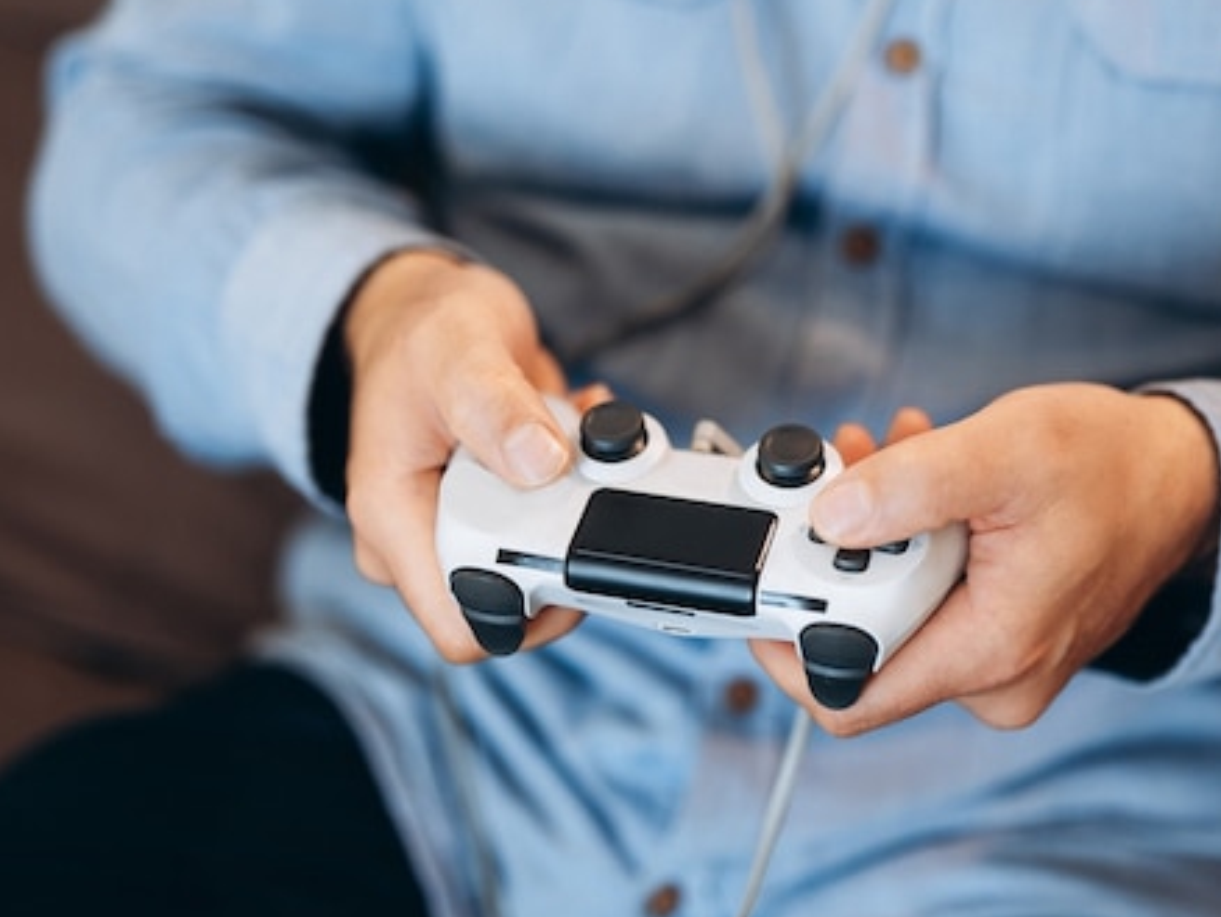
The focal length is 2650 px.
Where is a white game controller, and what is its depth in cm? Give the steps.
Position in the image: (687, 547)
Edge pixels: (441, 514), (949, 586)
Apparent size = √((949 − 441)² + (586 − 514)²) = 513 px
Physical size ≈ 15.3 cm
Distance from the camera = focal length × physical size / apparent size = 2650 × 15.3 / 513 = 79.0 cm
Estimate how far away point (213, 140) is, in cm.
101.9
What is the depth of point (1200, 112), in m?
0.98
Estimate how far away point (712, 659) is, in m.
0.98
